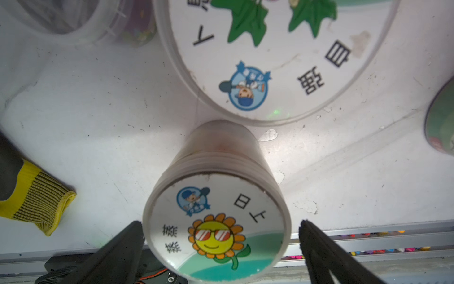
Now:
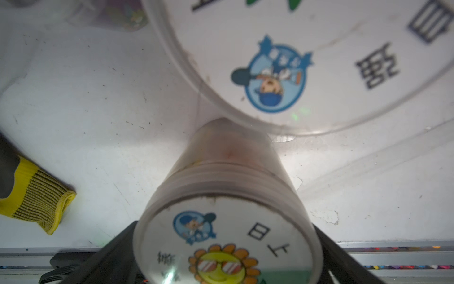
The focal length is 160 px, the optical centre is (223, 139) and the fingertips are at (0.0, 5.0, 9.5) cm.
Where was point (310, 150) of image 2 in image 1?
[289, 148]
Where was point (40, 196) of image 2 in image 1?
[42, 196]
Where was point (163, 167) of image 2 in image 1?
[161, 166]
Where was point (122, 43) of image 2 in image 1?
[127, 57]
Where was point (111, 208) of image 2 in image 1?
[109, 208]
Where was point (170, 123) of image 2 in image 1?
[168, 125]
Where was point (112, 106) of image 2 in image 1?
[115, 111]
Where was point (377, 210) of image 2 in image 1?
[349, 200]
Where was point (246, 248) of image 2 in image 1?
[233, 216]
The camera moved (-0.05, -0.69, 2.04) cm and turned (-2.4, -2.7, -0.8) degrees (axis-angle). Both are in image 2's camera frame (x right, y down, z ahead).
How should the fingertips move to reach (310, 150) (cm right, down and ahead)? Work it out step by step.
Same point in image 1: (289, 148)
Lens distortion: small
With the camera's turn undone = (289, 148) rotated by (2.4, 2.7, 0.8) degrees = (298, 142)
Parallax in x = 298 - 310 = -12 px
Pixels from centre = 298 - 223 = 75 px
Depth = (focal length * move right - pixels from centre * move ahead) / parallax = (160 * (-0.05) - 75 * 2.04) / (-12) = (-8 - 153) / (-12) = -161 / (-12) = 13.4 cm
Right of the camera = (x - centre x) * depth / focal length = (310 - 223) * 13.4 / 160 = 7.3 cm
Down from the camera = (y - centre y) * depth / focal length = (150 - 139) * 13.4 / 160 = 0.9 cm
Offset = (right, down, depth) - fingertips = (7.3, 0.9, 13.4) - (0.0, 5.0, 9.5) = (7.3, -4.1, 3.9) cm
Is that point where the fingertips would close? no
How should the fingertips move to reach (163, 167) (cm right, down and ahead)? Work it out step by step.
Same point in image 1: (161, 166)
Lens distortion: small
With the camera's turn undone = (161, 166) rotated by (2.4, 2.7, 0.8) degrees = (170, 158)
Parallax in y = 158 - 167 = -9 px, too small to triangulate
Depth by eye: about 15.9 cm
Right of the camera: about -5.9 cm
Down from the camera: about 2.6 cm
Offset = (right, down, depth) - fingertips = (-5.9, 2.6, 15.9) - (0.0, 5.0, 9.5) = (-5.9, -2.4, 6.4) cm
Is that point where the fingertips would close? no
